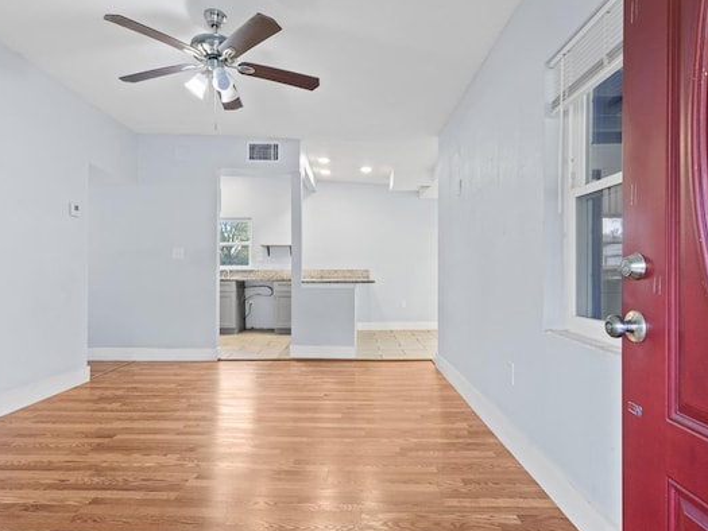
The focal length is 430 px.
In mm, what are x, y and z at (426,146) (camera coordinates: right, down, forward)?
(836, -1389, 5054)

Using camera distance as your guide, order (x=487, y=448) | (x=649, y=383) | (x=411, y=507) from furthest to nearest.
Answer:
(x=487, y=448) > (x=411, y=507) > (x=649, y=383)

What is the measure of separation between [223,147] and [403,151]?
84.6 inches

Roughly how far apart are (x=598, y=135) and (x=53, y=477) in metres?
2.92

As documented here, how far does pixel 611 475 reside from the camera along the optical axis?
4.92 ft

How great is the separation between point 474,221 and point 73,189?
3.30 metres

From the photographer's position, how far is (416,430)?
265 cm

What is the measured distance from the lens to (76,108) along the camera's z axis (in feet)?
11.7

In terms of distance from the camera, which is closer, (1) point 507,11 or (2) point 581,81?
(2) point 581,81

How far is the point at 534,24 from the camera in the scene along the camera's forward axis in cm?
220

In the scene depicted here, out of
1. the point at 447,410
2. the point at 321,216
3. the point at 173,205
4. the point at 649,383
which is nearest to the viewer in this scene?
the point at 649,383

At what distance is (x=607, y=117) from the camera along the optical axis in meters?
1.80

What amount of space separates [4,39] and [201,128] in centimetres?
190

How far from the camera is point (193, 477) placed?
6.52 feet

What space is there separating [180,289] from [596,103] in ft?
13.7

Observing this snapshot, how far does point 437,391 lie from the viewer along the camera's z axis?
11.6ft

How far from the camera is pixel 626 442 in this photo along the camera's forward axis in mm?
856

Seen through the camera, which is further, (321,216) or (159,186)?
(321,216)

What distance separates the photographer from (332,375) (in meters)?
4.09

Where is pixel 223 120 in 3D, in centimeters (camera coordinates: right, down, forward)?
(-132, -146, 425)

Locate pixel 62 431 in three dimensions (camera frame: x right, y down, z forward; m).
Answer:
(-1.79, 1.02, 2.52)

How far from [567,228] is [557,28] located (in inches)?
34.8

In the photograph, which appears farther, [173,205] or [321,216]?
[321,216]
